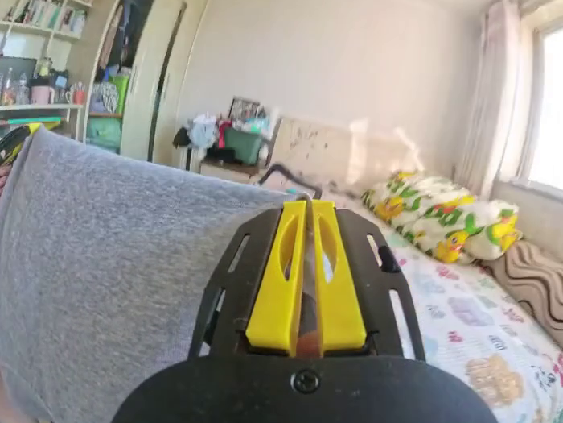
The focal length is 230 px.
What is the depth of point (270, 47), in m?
2.58
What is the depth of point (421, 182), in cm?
173.8
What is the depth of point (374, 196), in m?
1.91
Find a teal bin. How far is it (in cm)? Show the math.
Pixel: (245, 146)
Edge pixels: (238, 159), (244, 131)
Size in the image = sqrt((244 - 238)**2 + (159 - 131)**2) = 29 px
Real size ~ 33.2 cm
Depth = focal length * real size / size in the image = 230 * 33.2 / 29 = 263.3 cm
